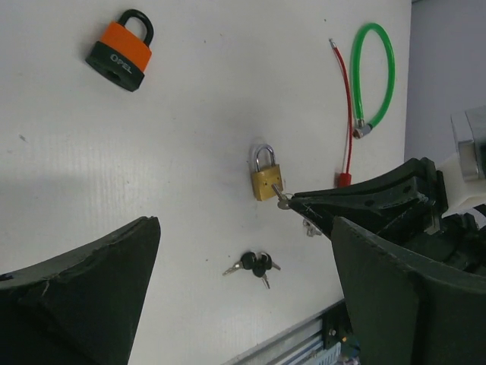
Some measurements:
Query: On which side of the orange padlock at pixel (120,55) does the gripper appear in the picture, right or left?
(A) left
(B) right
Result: B
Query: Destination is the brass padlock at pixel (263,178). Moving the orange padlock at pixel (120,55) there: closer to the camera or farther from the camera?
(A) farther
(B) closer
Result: A
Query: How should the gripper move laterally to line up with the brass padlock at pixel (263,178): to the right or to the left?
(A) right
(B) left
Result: A
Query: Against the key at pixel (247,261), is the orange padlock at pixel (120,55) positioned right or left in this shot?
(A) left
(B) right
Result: A
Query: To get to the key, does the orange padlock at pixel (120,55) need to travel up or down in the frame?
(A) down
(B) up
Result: A
